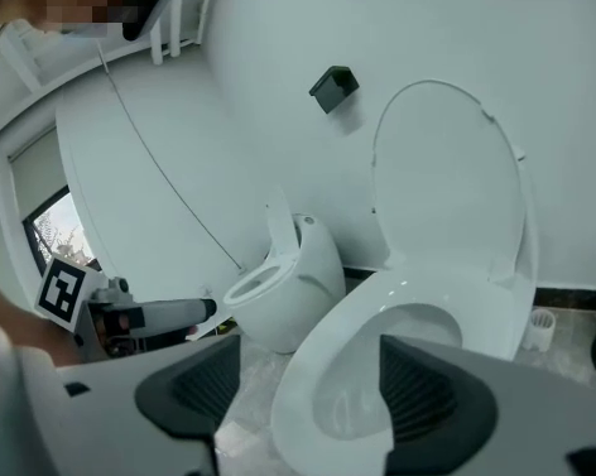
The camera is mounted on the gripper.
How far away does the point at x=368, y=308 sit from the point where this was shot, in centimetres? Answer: ~39.5 cm.
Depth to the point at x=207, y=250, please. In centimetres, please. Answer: ~142.5 cm.
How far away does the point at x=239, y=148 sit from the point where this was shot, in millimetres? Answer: ~1525 mm.
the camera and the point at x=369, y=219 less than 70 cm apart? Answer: No.
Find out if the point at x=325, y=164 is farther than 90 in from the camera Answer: No.
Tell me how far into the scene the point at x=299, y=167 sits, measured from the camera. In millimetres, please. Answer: ~1186 mm.
